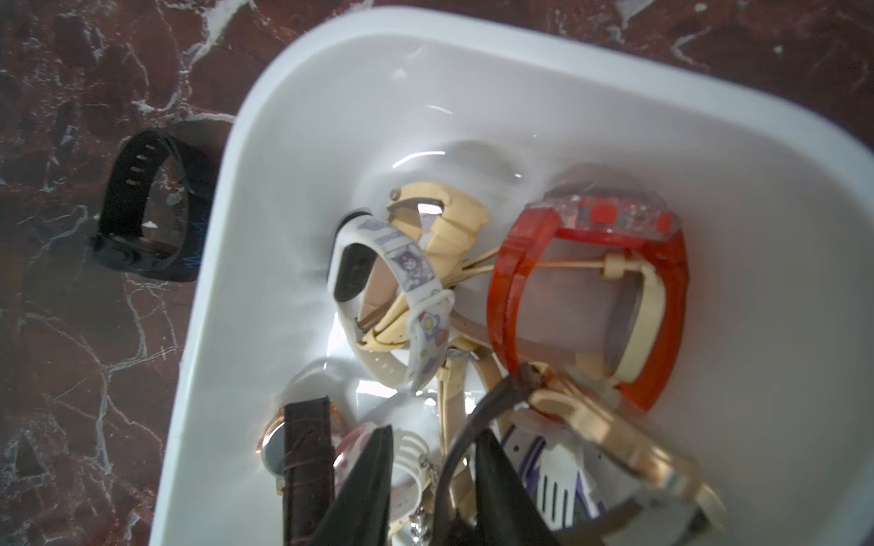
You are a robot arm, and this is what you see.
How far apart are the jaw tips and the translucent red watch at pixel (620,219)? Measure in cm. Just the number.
8.3
